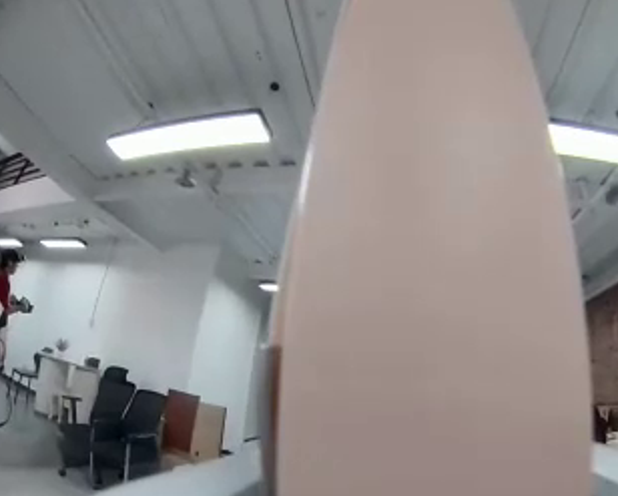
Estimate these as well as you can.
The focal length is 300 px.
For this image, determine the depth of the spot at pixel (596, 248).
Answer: 238.9 centimetres.
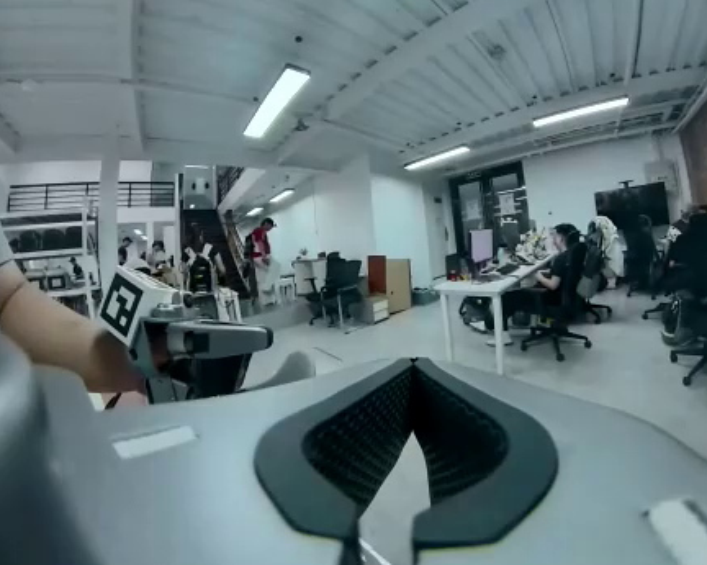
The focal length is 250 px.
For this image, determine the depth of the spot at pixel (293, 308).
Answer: 430.1 centimetres.
